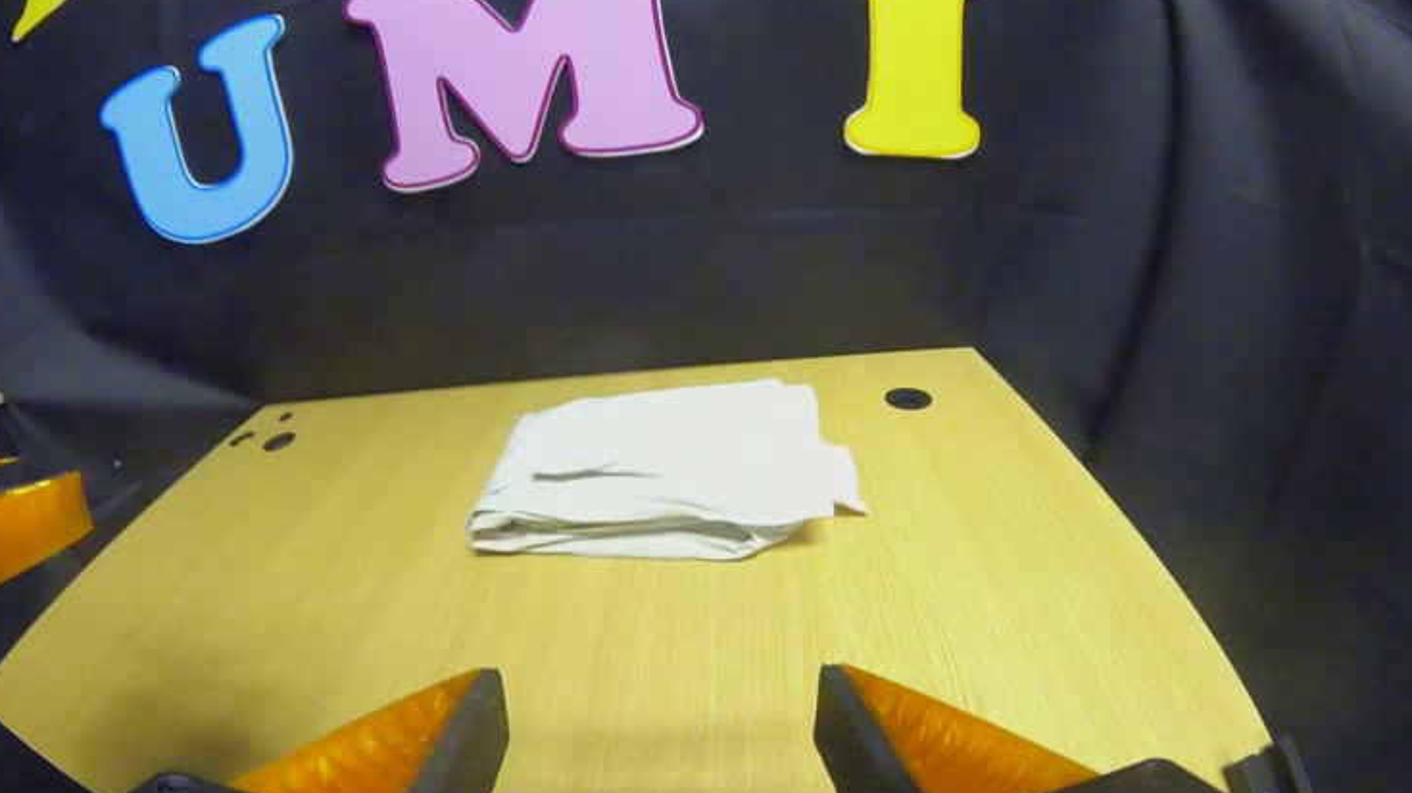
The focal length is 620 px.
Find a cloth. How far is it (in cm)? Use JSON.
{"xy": [671, 473], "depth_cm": 52.2}
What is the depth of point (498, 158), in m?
0.62
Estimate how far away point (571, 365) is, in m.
0.81
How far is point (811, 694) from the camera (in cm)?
34.7
